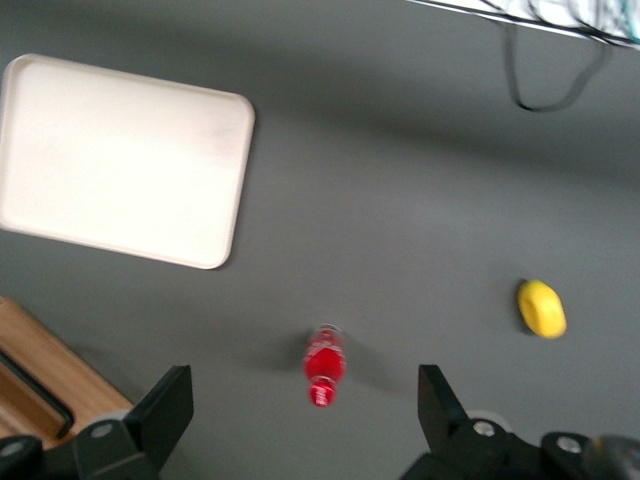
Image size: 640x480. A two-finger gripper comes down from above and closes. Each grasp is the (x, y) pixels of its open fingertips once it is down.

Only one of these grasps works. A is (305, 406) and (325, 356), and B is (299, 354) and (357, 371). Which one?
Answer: A

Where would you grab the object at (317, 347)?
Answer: [[295, 369], [353, 388]]

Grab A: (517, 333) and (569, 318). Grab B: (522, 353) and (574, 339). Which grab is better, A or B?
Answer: A

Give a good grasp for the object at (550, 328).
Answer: [[516, 315], [561, 301]]

